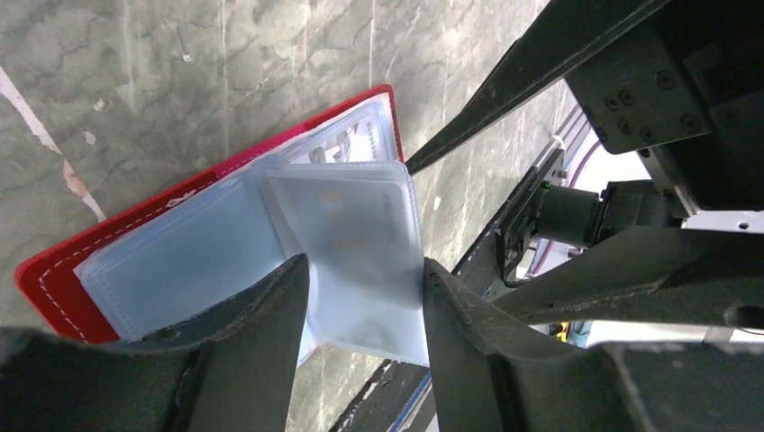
sideways move to the red card holder at [49, 283] - 8.0 centimetres left.
